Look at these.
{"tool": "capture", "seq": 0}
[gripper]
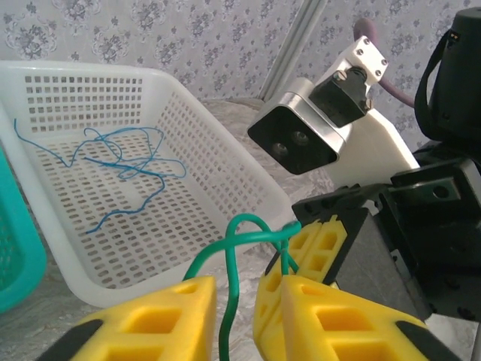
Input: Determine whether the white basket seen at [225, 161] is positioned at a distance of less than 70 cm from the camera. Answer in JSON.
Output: {"answer": true}
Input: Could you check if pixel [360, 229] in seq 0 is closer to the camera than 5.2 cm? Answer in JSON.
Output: {"answer": false}
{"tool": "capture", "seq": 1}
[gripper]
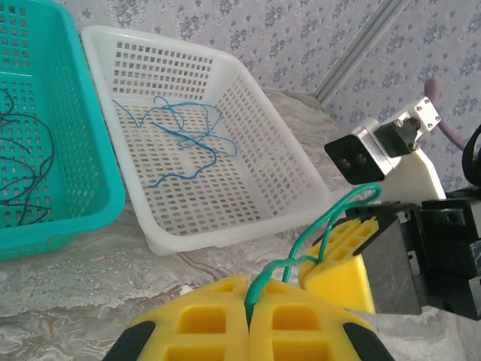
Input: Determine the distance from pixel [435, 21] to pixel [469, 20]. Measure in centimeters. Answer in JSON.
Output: {"answer_cm": 6.7}
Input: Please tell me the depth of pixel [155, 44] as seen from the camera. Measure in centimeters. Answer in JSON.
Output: {"answer_cm": 45.1}
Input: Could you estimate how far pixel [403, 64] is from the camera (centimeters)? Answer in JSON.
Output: {"answer_cm": 73.6}
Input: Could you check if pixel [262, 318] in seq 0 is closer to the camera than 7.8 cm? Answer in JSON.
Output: {"answer": false}
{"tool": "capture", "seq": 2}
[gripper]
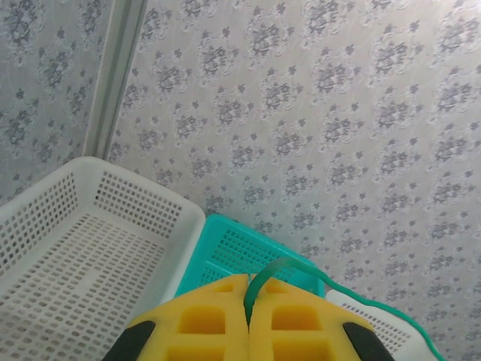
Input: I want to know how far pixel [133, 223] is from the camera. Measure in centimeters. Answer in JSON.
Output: {"answer_cm": 59.0}
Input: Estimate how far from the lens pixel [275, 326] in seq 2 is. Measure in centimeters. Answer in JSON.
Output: {"answer_cm": 7.1}
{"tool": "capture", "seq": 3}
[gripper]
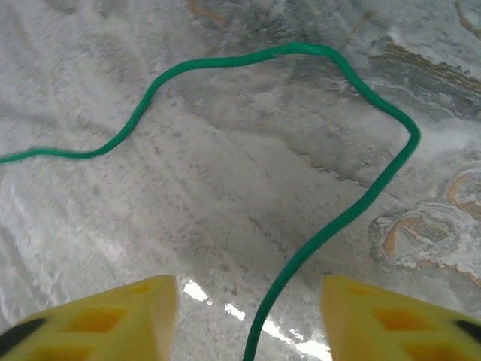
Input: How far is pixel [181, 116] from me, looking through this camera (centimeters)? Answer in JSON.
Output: {"answer_cm": 11.4}
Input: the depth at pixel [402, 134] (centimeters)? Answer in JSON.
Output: {"answer_cm": 9.9}
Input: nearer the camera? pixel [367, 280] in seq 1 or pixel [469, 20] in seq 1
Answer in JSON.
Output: {"answer": "pixel [367, 280] in seq 1"}
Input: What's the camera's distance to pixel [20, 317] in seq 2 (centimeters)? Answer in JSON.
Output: {"answer_cm": 40.1}
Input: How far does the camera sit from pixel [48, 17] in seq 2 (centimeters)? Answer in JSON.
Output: {"answer_cm": 31.9}
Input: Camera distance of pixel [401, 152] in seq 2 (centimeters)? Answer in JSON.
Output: {"answer_cm": 49.7}
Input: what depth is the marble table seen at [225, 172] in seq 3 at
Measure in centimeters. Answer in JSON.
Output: {"answer_cm": 11.2}
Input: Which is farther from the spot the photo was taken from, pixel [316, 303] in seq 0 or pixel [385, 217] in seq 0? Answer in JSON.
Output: {"answer": "pixel [385, 217] in seq 0"}
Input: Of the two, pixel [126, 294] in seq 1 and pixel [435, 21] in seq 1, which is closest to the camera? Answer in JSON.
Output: {"answer": "pixel [126, 294] in seq 1"}
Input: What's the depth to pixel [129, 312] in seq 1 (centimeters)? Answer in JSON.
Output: {"answer_cm": 29.9}
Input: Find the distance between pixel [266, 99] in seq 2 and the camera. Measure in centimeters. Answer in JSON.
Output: {"answer_cm": 48.9}
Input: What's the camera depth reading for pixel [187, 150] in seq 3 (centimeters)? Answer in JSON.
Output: {"answer_cm": 11.4}
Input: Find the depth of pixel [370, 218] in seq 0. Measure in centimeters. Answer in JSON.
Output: {"answer_cm": 12.2}
